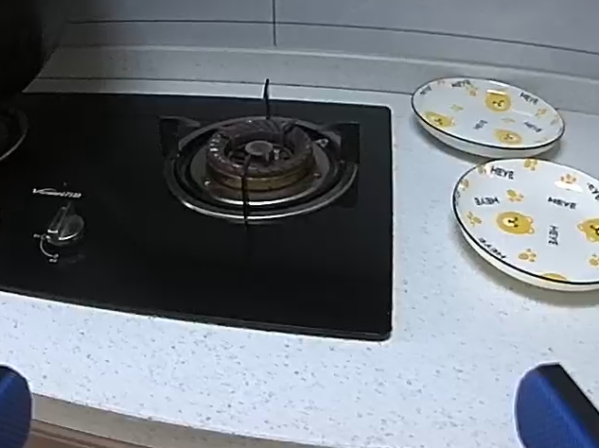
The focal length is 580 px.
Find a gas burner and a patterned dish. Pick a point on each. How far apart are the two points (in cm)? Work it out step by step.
Gas burner: pixel (259, 168), depth ≈ 58.4 cm
Patterned dish: pixel (554, 228), depth ≈ 52.6 cm
Difference in the image plane ≈ 29.5 cm
Depth difference = 58.4 − 52.6 = 5.8 cm
Total distance = √(difference in the image plane² + depth difference²) = √(29.5² + 5.8²) = 30.1 cm
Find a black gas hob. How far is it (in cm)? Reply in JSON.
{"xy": [122, 202], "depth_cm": 57.6}
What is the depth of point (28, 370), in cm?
40.1
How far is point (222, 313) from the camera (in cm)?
44.9
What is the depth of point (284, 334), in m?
0.438
